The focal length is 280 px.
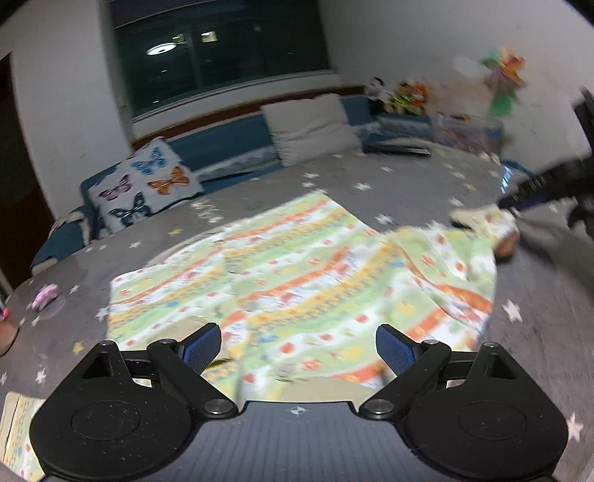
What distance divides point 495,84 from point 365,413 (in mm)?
1749

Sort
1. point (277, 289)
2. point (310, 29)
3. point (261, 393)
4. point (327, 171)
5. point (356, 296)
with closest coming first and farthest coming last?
1. point (261, 393)
2. point (356, 296)
3. point (277, 289)
4. point (327, 171)
5. point (310, 29)

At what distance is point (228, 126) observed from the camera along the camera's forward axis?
1656 mm

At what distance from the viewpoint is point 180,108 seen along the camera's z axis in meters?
1.979

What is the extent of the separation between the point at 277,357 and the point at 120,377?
0.447ft

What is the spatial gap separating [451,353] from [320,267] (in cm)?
20.6

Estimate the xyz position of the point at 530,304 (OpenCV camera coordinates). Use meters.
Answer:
(0.213, 0.042, 0.185)

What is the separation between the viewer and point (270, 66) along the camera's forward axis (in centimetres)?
223.2

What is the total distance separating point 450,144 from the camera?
1362mm

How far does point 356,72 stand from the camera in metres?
2.130

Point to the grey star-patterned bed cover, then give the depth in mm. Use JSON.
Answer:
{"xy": [427, 193], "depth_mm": 390}

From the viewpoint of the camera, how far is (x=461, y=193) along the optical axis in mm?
375

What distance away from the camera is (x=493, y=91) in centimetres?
104.8

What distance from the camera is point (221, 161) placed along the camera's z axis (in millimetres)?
1725

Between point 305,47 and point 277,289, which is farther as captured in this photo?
point 305,47

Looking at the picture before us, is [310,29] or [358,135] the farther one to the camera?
[310,29]

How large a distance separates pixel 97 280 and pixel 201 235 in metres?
0.194

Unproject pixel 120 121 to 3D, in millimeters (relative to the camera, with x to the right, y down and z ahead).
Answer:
(-1247, -960, 1436)
